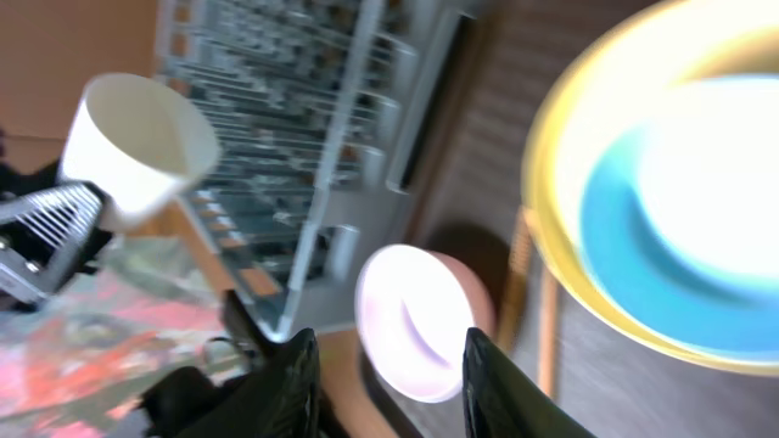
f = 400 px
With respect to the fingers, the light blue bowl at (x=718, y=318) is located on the right.
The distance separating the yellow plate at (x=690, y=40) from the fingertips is twenty-three centimetres.
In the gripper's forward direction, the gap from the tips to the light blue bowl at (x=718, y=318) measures eight centimetres.
